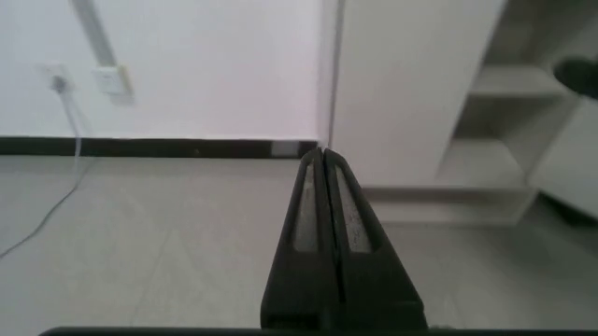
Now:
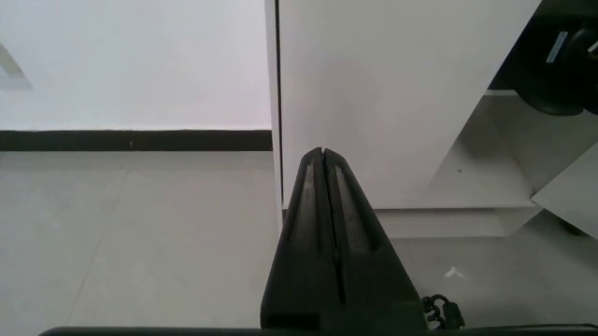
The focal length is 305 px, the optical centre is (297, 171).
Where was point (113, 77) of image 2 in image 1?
[198, 95]
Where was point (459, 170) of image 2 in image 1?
[462, 159]
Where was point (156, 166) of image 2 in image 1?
[219, 168]
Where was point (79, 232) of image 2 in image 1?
[162, 213]
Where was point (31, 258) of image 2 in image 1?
[126, 230]
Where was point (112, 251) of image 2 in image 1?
[189, 226]
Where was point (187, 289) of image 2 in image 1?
[250, 253]
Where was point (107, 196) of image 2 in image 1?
[182, 188]
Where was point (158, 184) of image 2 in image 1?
[221, 180]
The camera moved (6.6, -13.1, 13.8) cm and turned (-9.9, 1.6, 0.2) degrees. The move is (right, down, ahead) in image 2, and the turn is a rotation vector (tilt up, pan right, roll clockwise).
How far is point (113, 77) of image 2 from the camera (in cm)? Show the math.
In image 1: (198, 95)
Lens distortion: small
Corrected for the turn = (198, 95) rotated by (9.9, -1.6, -0.2) degrees = (182, 35)
Shift in x = 182 - 113 = 69 px
Pixels from centre = 182 - 297 = -115 px
Depth = (focal length * move right - pixels from centre * move ahead) / shift = (305 * 6.6 - (-115) * 13.8) / 69 = (2013 - (-1587)) / 69 = 3600 / 69 = 52.2 cm
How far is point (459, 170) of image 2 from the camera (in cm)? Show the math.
In image 1: (462, 159)
Lens distortion: small
Corrected for the turn = (462, 159) rotated by (9.9, -1.6, -0.2) degrees = (454, 105)
Shift in y = 105 - 170 = -65 px
Pixels from centre = 105 - 171 = -66 px
Depth = (focal length * move down - pixels from centre * move ahead) / shift = (305 * (-13.1) - (-66) * 13.8) / (-65) = (-3995.5 - (-910.8)) / (-65) = -3084.7 / (-65) = 47.5 cm
